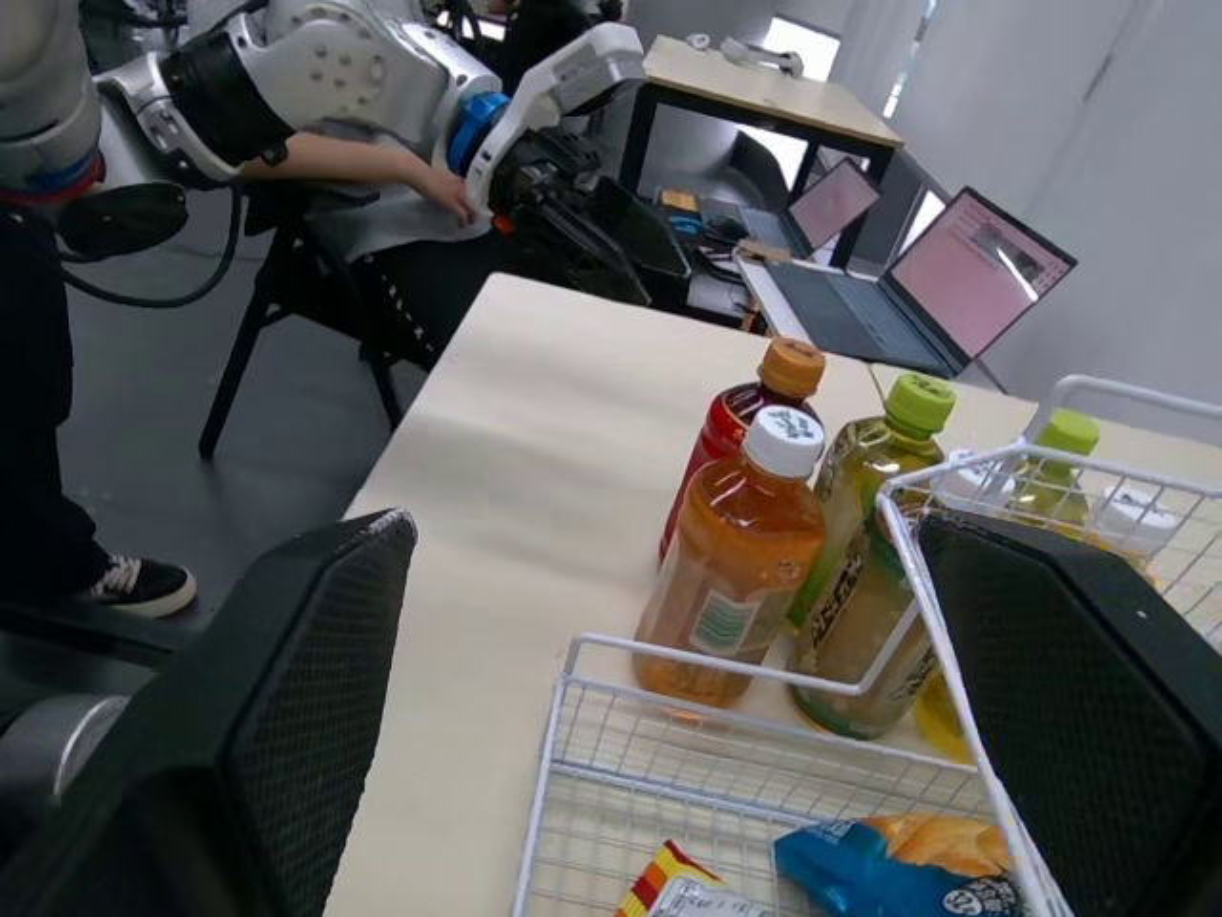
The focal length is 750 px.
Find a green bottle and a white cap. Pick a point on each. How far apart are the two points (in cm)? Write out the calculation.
Green bottle: at (892, 444), depth: about 35.5 cm
White cap: at (783, 444), depth: about 28.8 cm
Offset in the image plane: about 6.7 cm
Depth offset = 35.5 - 28.8 = 6.7 cm
Total distance = sqrt(offset in the image plane^2 + depth offset^2) = sqrt(6.7^2 + 6.7^2) = 9.5 cm
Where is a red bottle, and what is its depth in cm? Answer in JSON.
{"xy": [791, 371], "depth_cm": 33.7}
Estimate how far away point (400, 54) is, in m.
0.367
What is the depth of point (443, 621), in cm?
36.8
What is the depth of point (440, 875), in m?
0.272
